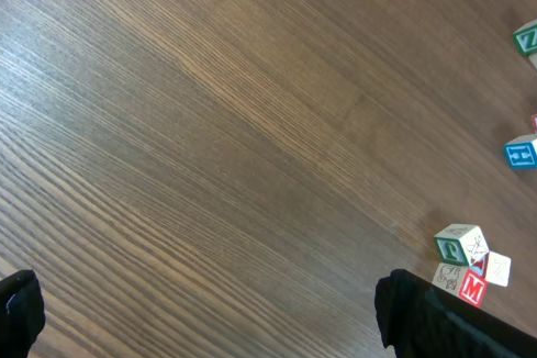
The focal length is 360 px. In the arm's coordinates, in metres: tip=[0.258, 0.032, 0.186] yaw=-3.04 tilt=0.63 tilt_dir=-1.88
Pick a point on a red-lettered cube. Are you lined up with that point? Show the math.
Red-lettered cube: at (459, 281)
Where the gripper would land, going straight down: (144, 231)
Gap right in the image: about 0.299 m
Gap up in the image: about -0.049 m
Image right, in the arm's axes = (cos(yaw), sin(yaw)) = (cos(-3.04), sin(-3.04)) = (-0.995, -0.101)
Image up, in the arm's axes = (-sin(yaw), cos(yaw)) = (0.101, -0.995)
Move = gap right * image right + gap up * image up = 0.299 * (-0.995, -0.101) + (-0.049) * (0.101, -0.995) = (-0.302, 0.019) m
New position = tip + move = (0.258, 0.032) + (-0.302, 0.019) = (-0.044, 0.051) m
Length of the move = sqrt((-0.302)^2 + 0.019^2) = 0.303 m
Lined up (within 0.02 m)? 0.303 >= 0.02, so no
